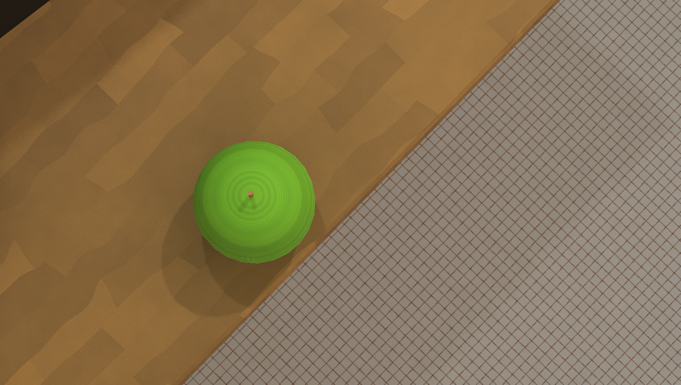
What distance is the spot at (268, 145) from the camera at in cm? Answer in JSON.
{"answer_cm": 76.5}
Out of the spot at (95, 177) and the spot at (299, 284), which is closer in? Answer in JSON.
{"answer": "spot at (95, 177)"}
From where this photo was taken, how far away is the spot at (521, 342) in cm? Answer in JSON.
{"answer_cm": 170.2}
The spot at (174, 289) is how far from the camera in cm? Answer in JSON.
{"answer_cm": 79.9}
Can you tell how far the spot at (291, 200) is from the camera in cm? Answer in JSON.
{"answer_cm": 75.0}
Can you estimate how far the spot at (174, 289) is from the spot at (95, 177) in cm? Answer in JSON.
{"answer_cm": 7.7}
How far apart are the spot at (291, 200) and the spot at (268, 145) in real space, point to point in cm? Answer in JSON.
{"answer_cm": 3.5}
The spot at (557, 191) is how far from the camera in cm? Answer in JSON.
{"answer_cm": 172.5}
